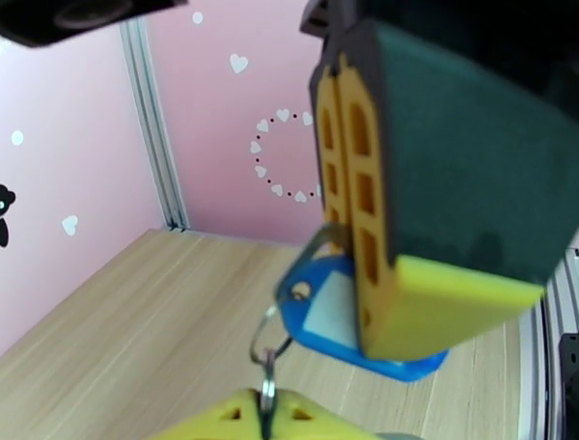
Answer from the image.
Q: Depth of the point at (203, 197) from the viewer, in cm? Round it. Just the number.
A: 82
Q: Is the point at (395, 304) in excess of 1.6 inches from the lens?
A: Yes
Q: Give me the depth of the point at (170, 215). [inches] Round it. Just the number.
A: 34
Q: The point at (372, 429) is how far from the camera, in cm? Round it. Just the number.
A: 36
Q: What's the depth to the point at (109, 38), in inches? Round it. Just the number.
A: 26
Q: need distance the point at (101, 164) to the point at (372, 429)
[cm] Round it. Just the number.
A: 62
